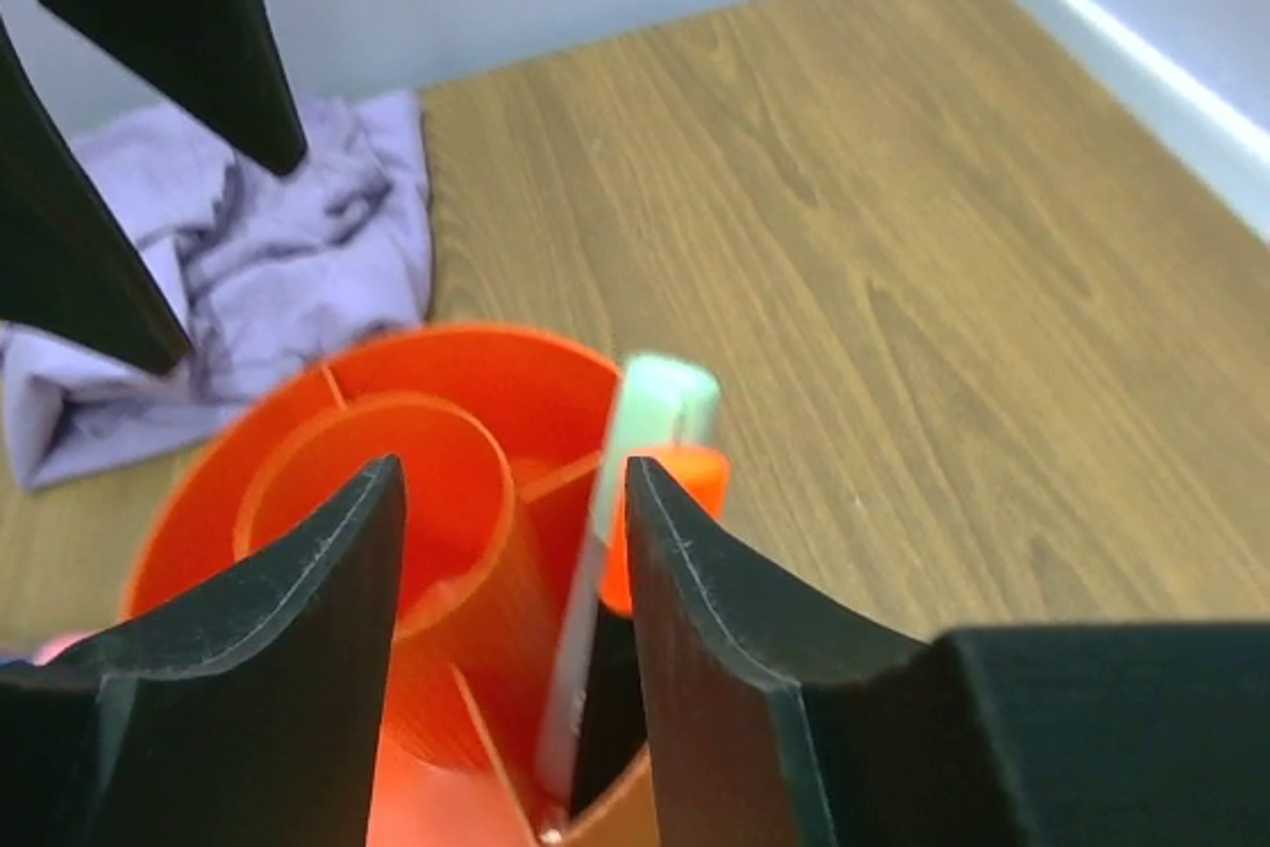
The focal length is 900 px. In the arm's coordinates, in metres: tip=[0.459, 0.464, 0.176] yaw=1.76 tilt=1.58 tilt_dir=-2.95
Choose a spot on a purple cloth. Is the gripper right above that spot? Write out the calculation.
Purple cloth: pixel (278, 271)
Where the gripper would land: (577, 661)
Error right in the picture: about -0.133 m
Error up in the picture: about 0.203 m
Picture right, in the arm's axes = (cos(yaw), sin(yaw)) = (cos(1.76), sin(1.76)) = (-0.188, 0.982)
Picture up, in the arm's axes = (-sin(yaw), cos(yaw)) = (-0.982, -0.188)
Move = error right * picture right + error up * picture up = -0.133 * (-0.188, 0.982) + 0.203 * (-0.982, -0.188) = (-0.174, -0.169) m
Goal = tip + move = (0.459, 0.464) + (-0.174, -0.169) = (0.285, 0.295) m
Length of the move = sqrt((-0.174)^2 + (-0.169)^2) = 0.243 m
Lined up (within 0.02 m)? 0.243 >= 0.02, so no
